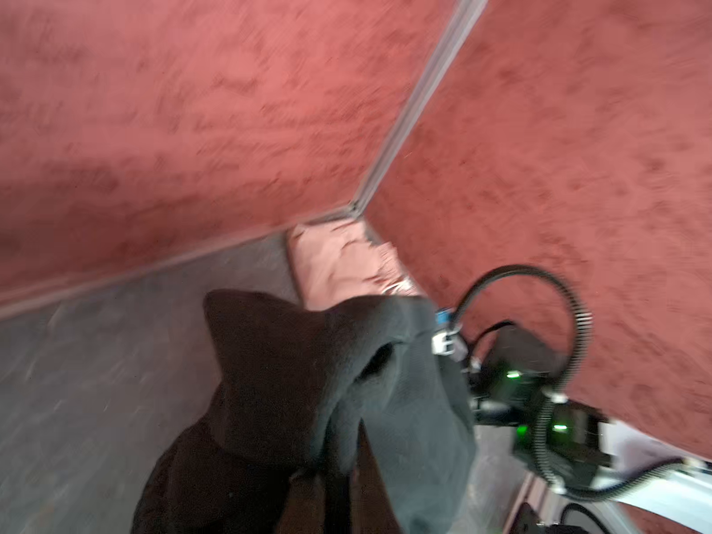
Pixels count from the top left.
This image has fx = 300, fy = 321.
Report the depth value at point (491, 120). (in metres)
0.645 metres

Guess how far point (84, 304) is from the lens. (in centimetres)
45.6 centimetres

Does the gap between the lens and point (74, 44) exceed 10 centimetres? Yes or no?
yes

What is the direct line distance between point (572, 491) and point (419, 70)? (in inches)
27.9 inches

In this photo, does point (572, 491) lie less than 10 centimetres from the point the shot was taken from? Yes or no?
no

